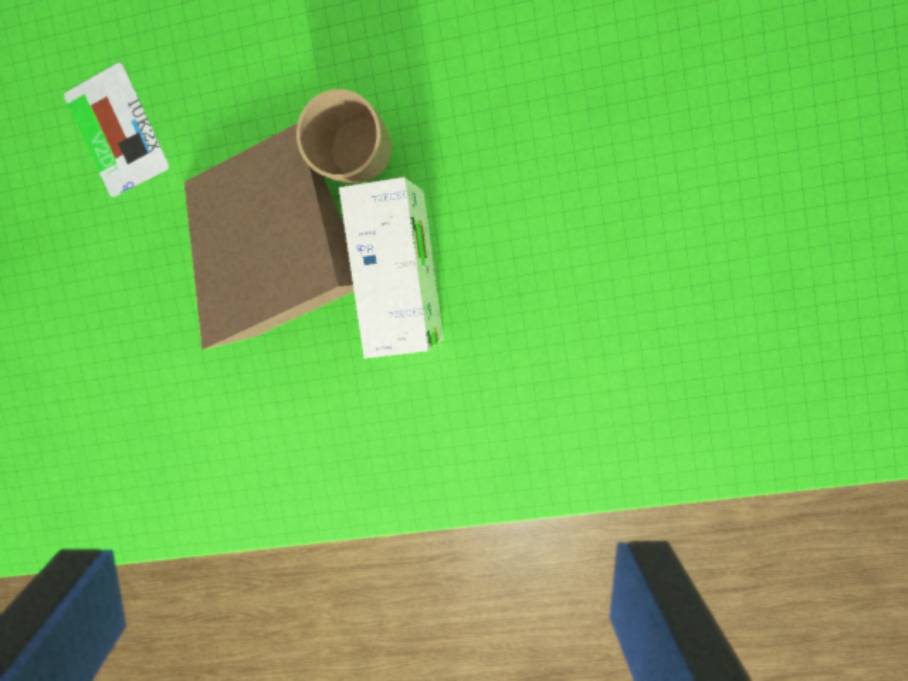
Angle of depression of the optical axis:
80 degrees
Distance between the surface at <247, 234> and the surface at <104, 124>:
161 mm
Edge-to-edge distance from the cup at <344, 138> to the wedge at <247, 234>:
8 mm
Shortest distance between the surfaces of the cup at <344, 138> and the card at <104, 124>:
127 mm
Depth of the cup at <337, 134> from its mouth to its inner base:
51 mm
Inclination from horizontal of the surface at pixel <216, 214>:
31 degrees
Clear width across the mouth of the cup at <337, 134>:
51 mm
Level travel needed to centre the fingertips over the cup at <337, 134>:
171 mm
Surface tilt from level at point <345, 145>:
0 degrees
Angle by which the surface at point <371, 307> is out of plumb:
90 degrees
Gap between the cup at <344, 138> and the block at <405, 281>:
7 mm
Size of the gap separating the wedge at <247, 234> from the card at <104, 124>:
16 mm
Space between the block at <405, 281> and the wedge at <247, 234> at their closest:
6 mm
